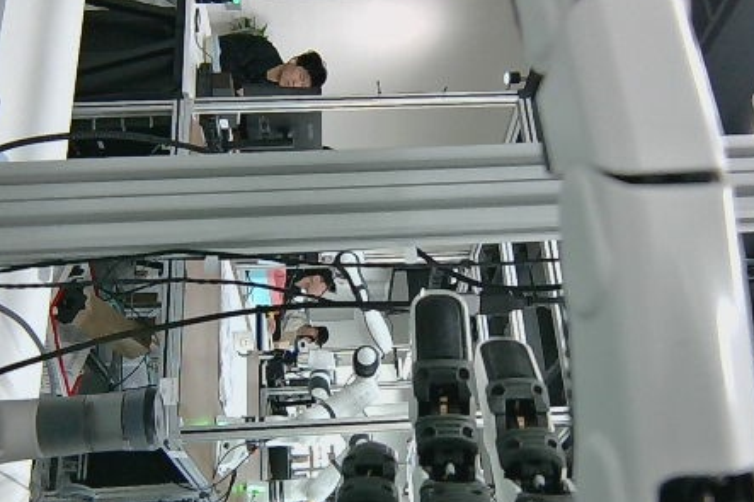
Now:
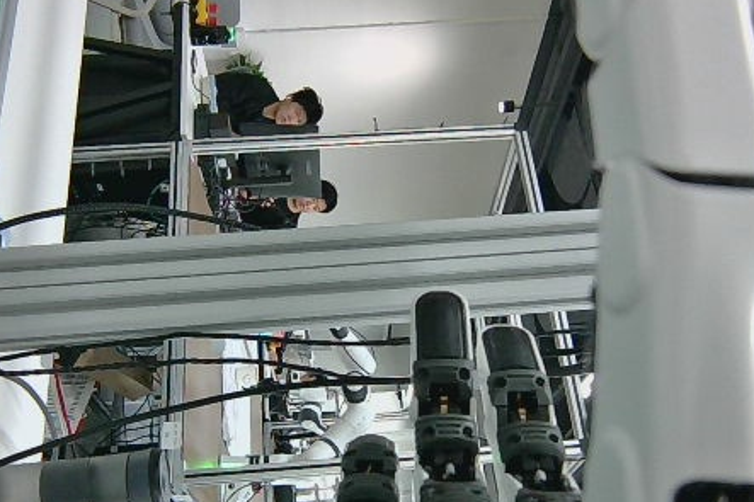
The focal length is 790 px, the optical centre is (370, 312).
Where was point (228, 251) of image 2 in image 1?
[226, 171]
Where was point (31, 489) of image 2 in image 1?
[28, 422]
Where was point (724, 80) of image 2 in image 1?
moved
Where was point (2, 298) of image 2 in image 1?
[1, 210]
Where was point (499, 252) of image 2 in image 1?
[493, 179]
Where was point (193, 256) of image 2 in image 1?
[191, 175]
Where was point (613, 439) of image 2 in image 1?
moved
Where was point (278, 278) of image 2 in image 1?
[274, 198]
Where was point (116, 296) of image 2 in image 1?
[115, 212]
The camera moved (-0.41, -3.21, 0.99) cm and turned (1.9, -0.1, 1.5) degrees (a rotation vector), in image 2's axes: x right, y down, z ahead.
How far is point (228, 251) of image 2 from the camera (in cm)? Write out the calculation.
In image 1: (226, 171)
Lens distortion: small
Without the rotation = (226, 171) rotated by (-1.9, 0.1, -1.5) degrees = (225, 202)
Shift in y = 202 − 251 = -49 px
Pixels from centre = 202 − 312 = -110 px
Depth = (focal length × move down − pixels from centre × move ahead) / shift = (790 × (-3.21) − (-110) × 0.99) / (-49) = (-2535.9 − (-108.9)) / (-49) = -2427 / (-49) = 49.5 cm
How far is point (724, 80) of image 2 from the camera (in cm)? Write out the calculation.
In image 1: it moved, so can't triangulate
Depth by eye ≈ 15.8 cm
